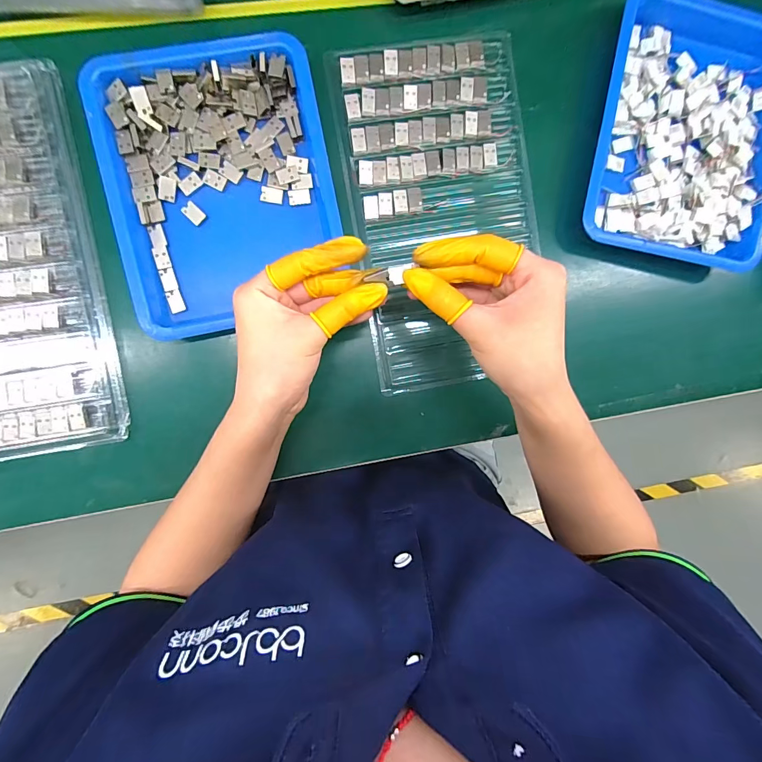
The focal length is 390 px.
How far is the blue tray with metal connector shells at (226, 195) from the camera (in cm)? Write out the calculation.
Edges: (158, 48), (220, 333)
Physical size ≈ 23.6 cm
Apparent size = √((220 − 158)² + (333 − 48)²) = 292 px
Depth = focal length × physical size ÷ apparent size = 390 × 23.6 ÷ 292 = 31.5 cm
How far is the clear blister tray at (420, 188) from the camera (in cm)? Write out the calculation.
Edges: (420, 41), (473, 381)
Physical size ≈ 30.5 cm
Apparent size = √((473 − 420)² + (381 − 41)²) = 344 px
Depth = focal length × physical size ÷ apparent size = 390 × 30.5 ÷ 344 = 34.6 cm
